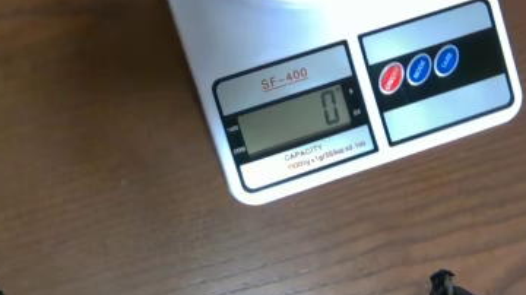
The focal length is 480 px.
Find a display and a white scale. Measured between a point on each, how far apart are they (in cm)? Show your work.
Display: at (307, 116), depth: about 22.3 cm
White scale: at (355, 70), depth: about 22.4 cm
Gap in the image plane: about 3.1 cm
Depth gap = 22.4 - 22.3 = 0.1 cm
Distance = sqrt(gap in the image plane^2 + depth gap^2) = sqrt(3.1^2 + 0.1^2) = 3.1 cm
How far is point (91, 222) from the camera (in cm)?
23.3
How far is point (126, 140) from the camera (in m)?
0.24
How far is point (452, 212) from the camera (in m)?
0.24
